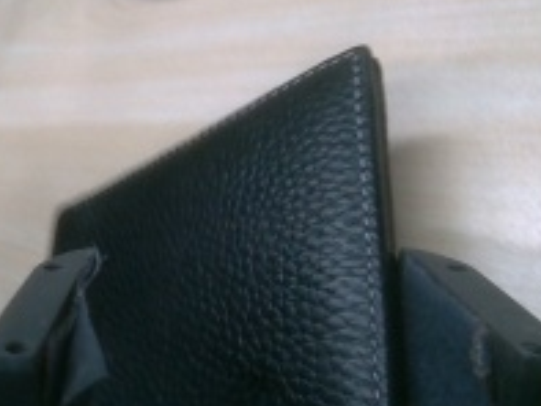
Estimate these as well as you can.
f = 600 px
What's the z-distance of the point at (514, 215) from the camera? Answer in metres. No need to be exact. Somewhere near 0.12 metres.
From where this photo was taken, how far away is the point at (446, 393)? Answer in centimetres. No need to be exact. It's roughly 8 centimetres from the lens.
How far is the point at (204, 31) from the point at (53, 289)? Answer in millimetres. About 135 millimetres apart.
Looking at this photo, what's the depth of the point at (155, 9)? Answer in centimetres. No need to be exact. Somewhere near 23 centimetres.
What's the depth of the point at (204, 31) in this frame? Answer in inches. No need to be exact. The point at (204, 31) sits about 8 inches away.
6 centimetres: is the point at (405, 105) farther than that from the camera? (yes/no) yes
